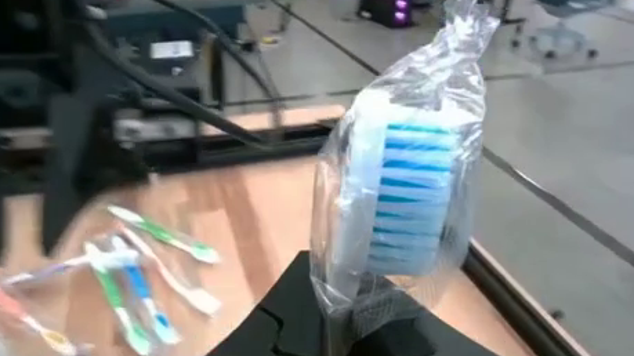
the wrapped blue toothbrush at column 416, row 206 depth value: 7 cm
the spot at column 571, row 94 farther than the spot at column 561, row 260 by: 153 cm
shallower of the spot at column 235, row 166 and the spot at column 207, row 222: the spot at column 207, row 222
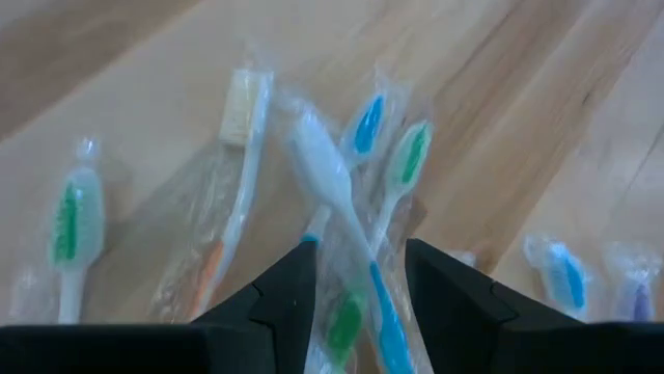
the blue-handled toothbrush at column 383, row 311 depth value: 13 cm
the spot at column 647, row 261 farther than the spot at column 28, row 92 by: 8 cm
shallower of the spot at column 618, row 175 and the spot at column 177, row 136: the spot at column 177, row 136
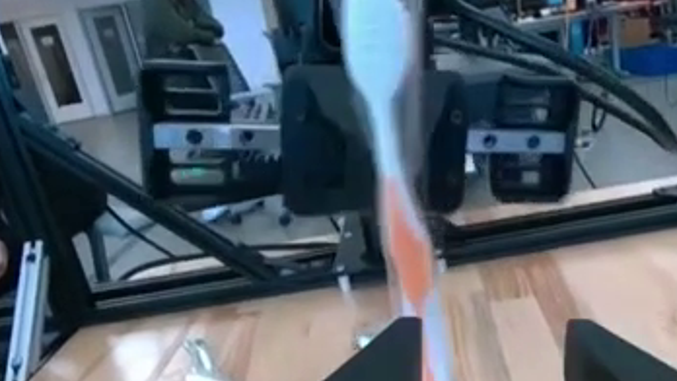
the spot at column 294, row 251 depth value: 78 cm
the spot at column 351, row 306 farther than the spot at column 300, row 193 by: 39 cm
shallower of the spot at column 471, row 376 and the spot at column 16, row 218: the spot at column 471, row 376
